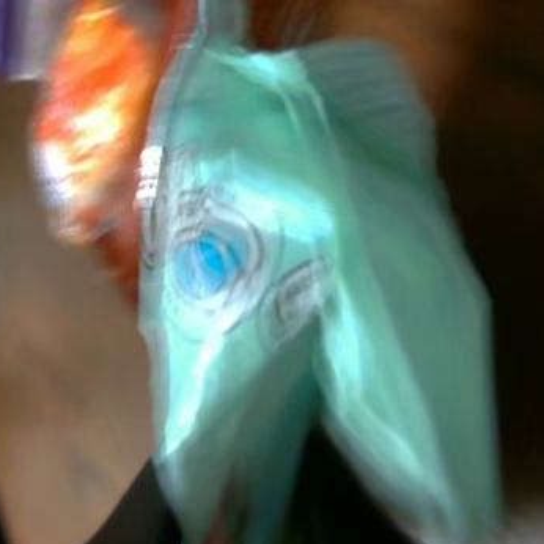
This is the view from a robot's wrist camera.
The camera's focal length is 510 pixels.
### Is the packet @ (x=316, y=301) less than 0.07 meters from where the fingers end? (Y/N)
Y

